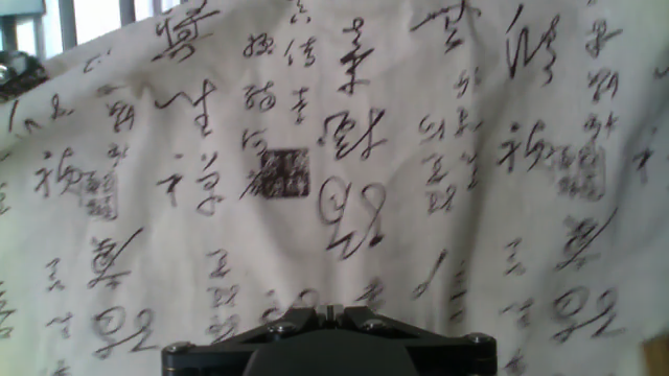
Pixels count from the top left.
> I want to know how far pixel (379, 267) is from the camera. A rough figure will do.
approx. 32 cm
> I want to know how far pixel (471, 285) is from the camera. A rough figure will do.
approx. 32 cm
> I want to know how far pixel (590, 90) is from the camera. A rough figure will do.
approx. 31 cm
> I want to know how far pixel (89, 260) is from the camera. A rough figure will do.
approx. 33 cm
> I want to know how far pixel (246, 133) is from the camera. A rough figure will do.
approx. 32 cm
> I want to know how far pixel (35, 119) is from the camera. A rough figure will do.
approx. 32 cm
